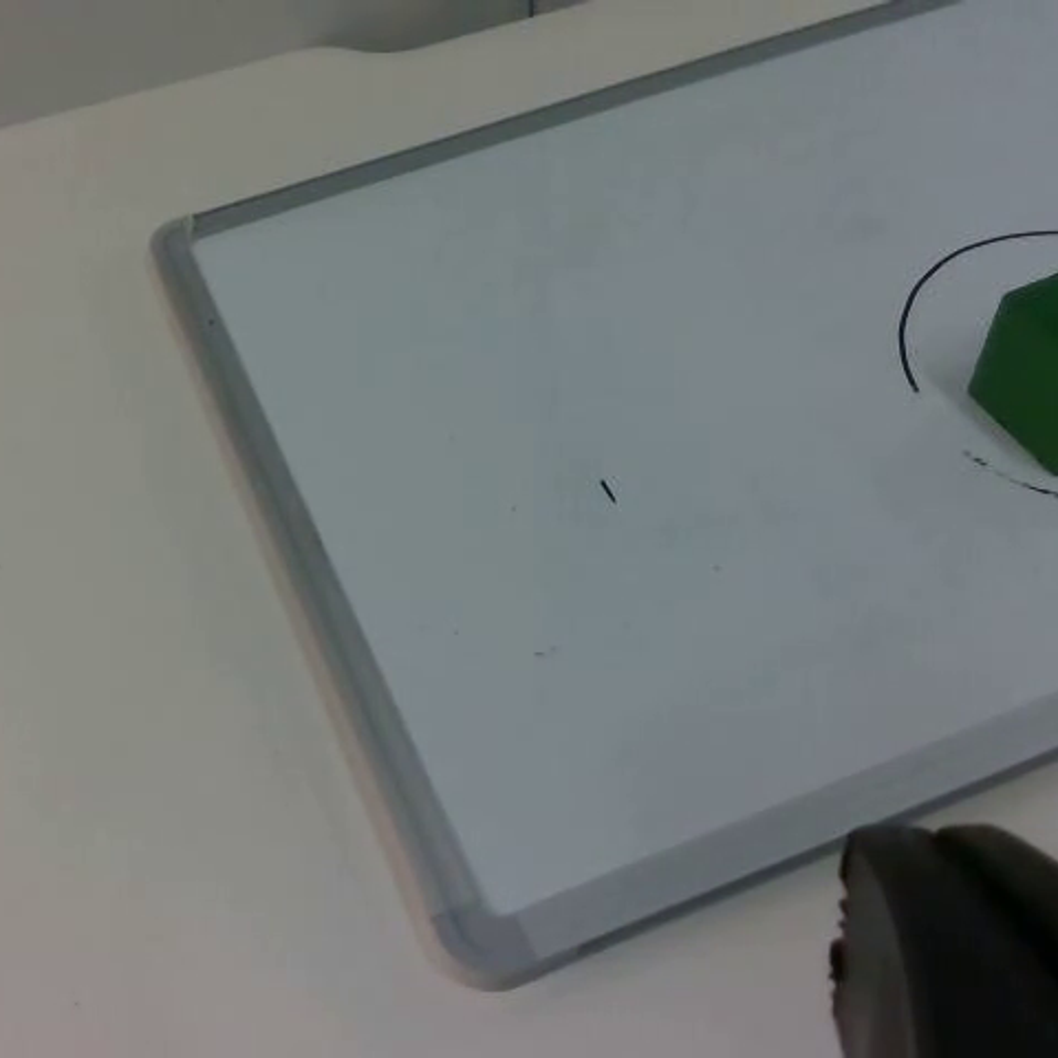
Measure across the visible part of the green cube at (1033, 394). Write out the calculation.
True span: about 6.1 cm
Edges: (1033, 285), (1033, 455)
Span in the image = 455 - 285 = 170 px
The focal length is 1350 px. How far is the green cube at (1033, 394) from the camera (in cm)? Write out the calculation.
Depth = focal length * true span / span in the image = 1350 * 6.1 / 170 = 48.4 cm
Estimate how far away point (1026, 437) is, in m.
0.496
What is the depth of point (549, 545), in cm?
49.3
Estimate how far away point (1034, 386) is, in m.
0.483
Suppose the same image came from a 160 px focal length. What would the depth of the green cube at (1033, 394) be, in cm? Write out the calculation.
Depth = focal length * true span / span in the image = 160 * 6.1 / 170 = 5.7 cm
